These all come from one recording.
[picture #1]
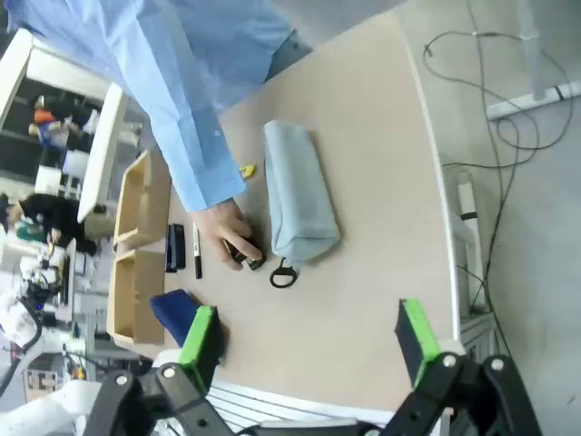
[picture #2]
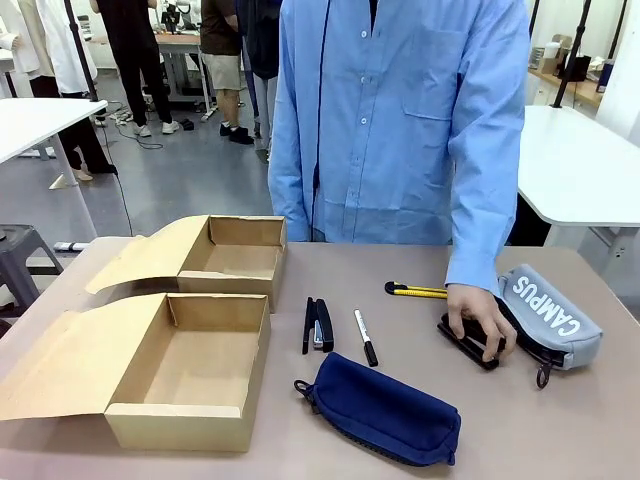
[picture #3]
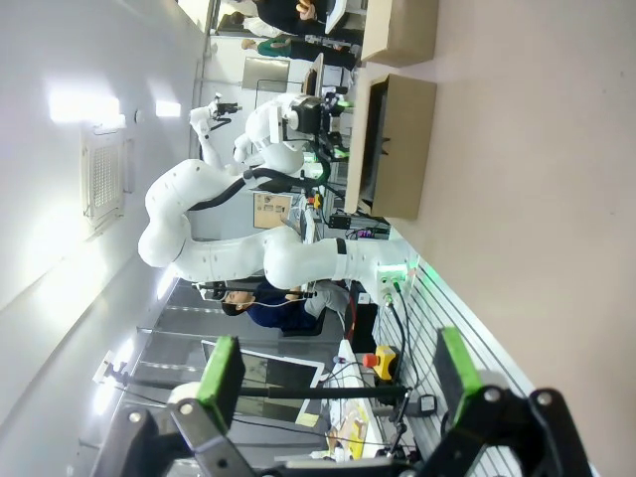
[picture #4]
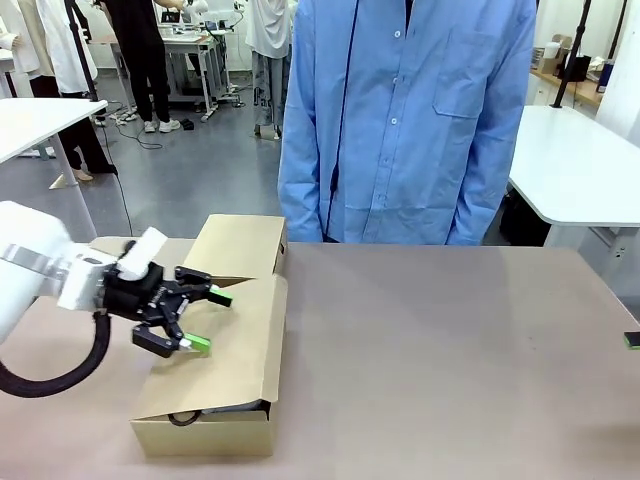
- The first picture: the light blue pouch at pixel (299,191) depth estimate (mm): 426
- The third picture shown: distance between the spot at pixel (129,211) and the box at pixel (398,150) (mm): 3350
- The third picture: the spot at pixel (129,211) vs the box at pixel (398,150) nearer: box at pixel (398,150)
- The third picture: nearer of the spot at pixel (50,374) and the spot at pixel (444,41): spot at pixel (444,41)
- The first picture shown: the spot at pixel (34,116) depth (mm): 4215
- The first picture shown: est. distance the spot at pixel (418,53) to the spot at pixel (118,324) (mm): 1577
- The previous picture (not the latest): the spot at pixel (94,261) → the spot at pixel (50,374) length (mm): 1033
